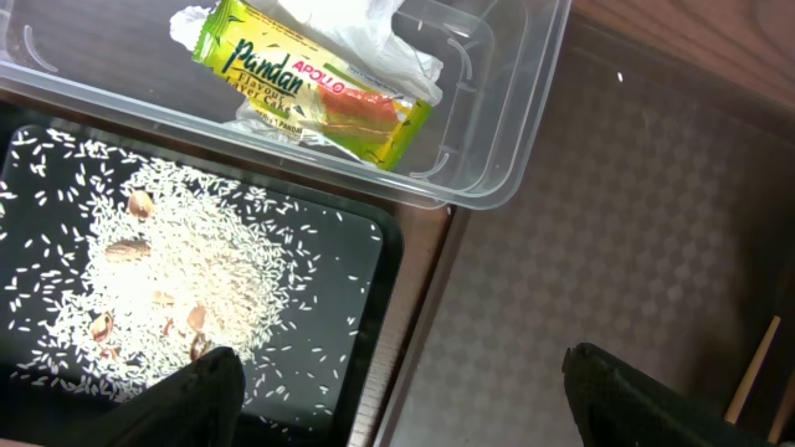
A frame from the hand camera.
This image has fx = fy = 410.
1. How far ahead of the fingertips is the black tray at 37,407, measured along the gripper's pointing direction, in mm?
114 mm in the pointing direction.
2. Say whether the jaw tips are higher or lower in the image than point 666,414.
In the image, the jaw tips appear higher than point 666,414.
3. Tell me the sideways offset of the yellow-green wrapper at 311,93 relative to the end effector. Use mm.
I'd say 55 mm left.
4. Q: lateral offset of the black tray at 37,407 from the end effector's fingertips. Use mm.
Should be 241 mm left.
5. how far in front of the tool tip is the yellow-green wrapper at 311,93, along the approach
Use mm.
Roughly 186 mm.
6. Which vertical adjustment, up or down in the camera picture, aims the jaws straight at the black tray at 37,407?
Needs to go down.
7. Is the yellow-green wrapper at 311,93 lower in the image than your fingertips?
No.
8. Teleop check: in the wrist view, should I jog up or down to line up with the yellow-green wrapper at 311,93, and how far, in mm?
Estimate: 35 mm up.
